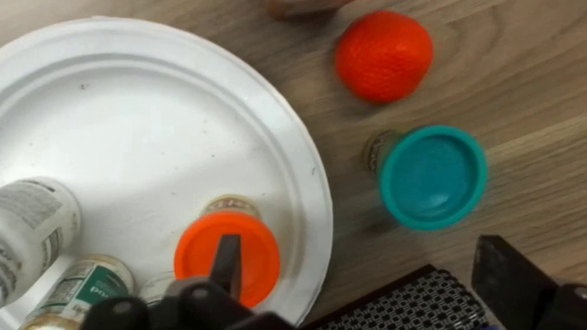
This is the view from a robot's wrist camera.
object width the teal-lidded tub at pixel (x=433, y=177) = 5.1 centimetres
the red-orange fruit grip opening = 4.4 centimetres
straight-line distance the red-orange fruit at pixel (x=384, y=55) to the white plate at pixel (x=133, y=128) = 13.6 centimetres
estimated 3D distance, the teal-lidded tub at pixel (x=433, y=177) to the orange-lidded tub at pixel (x=258, y=258) = 9.4 centimetres
